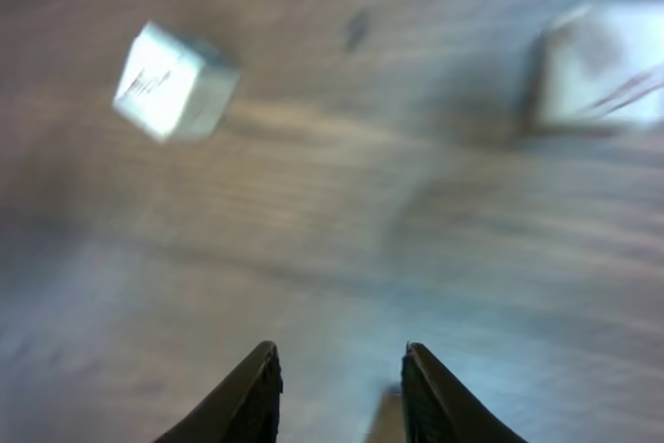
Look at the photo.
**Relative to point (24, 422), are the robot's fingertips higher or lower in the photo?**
higher

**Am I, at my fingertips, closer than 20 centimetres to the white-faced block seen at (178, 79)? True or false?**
true

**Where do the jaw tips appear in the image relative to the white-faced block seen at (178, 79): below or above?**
below

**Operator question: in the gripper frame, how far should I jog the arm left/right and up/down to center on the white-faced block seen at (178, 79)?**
left 6.0 centimetres / up 5.6 centimetres

